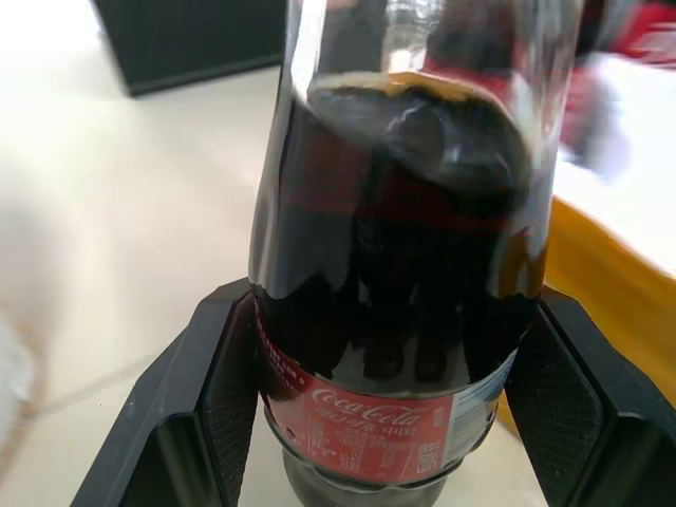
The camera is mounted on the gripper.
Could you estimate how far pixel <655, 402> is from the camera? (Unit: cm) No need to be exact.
6
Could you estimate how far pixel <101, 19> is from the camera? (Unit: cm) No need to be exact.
28
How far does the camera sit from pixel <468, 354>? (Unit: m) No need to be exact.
0.06
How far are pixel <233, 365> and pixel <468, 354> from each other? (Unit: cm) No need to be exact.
4
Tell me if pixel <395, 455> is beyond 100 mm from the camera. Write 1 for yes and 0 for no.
0
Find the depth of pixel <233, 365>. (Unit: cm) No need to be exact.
7
